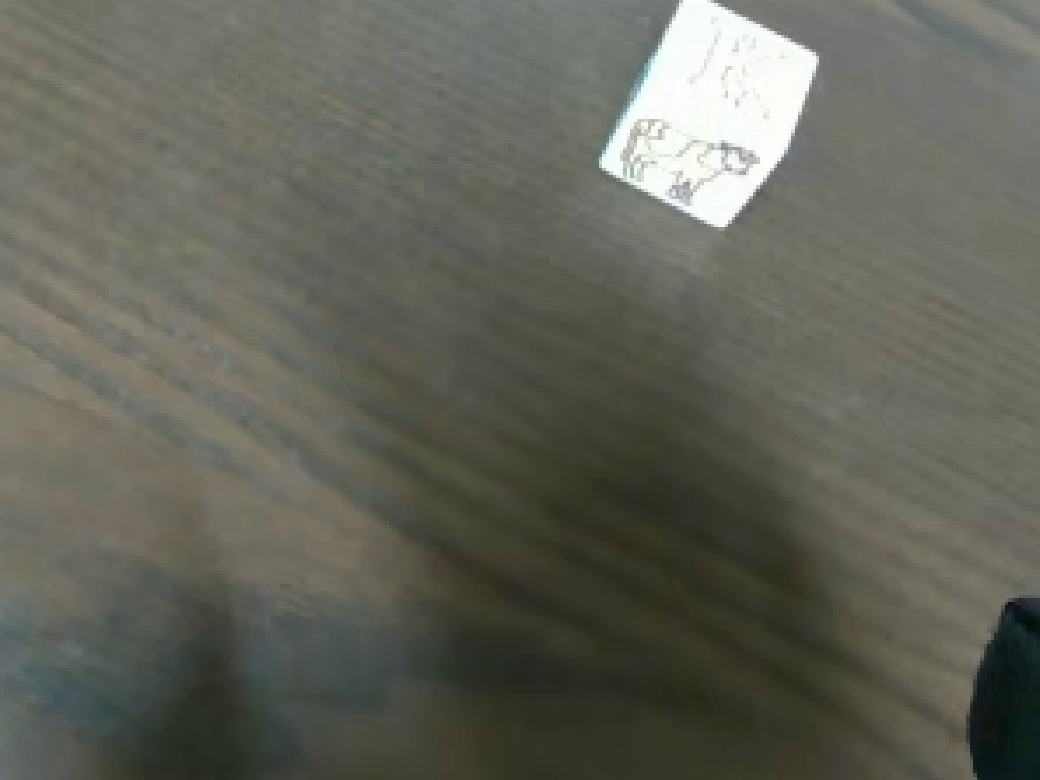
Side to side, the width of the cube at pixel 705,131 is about 3.1 cm.
